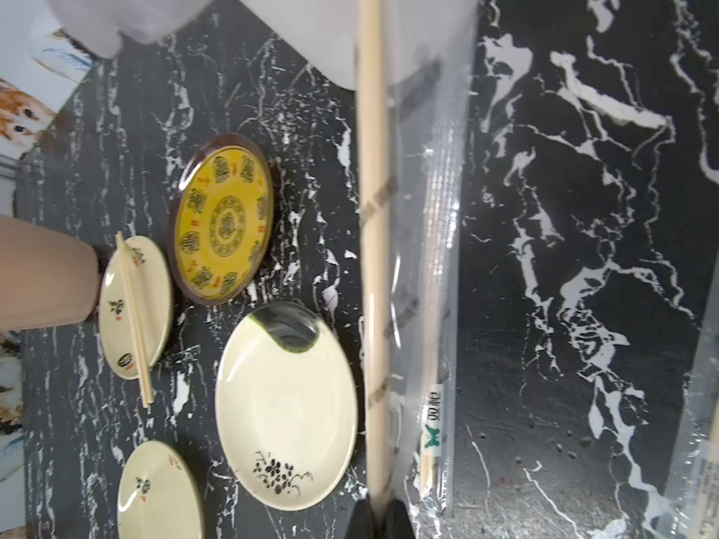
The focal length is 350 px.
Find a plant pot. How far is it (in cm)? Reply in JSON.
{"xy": [31, 282], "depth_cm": 40.0}
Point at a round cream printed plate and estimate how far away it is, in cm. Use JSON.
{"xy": [286, 395], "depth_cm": 28.8}
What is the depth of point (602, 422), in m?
0.182
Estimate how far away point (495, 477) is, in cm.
20.7
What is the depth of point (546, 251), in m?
0.198
